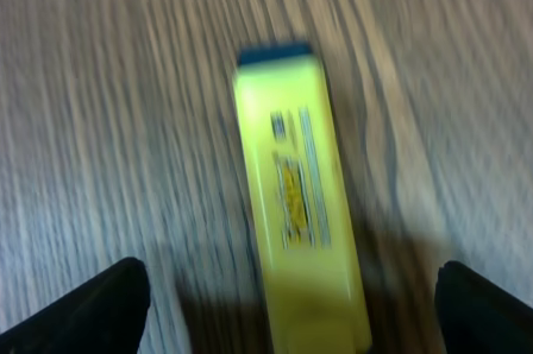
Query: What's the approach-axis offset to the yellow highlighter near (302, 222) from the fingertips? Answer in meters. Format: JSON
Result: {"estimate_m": 0.006}
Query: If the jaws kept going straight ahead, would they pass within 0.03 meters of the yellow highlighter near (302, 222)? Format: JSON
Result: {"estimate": true}
